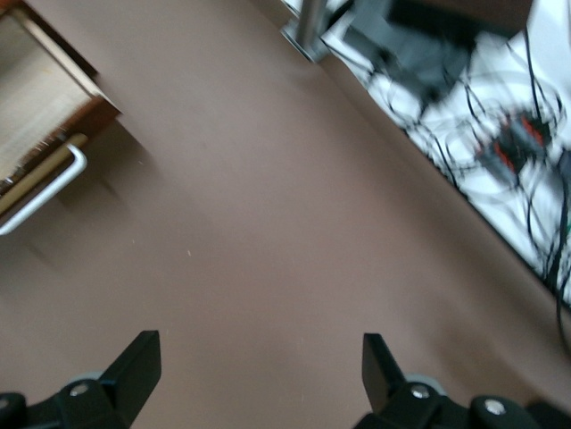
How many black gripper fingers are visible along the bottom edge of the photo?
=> There are two black gripper fingers visible.
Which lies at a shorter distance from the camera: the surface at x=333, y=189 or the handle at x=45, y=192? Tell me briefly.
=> The handle at x=45, y=192 is closest.
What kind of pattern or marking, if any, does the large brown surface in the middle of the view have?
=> Mostly plain, with faint shadows
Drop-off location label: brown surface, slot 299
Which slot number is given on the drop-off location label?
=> The slot number given on the label is 299.
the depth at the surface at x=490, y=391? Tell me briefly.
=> Around 67.6 cm.
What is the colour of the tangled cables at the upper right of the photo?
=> The tangled cables are black.
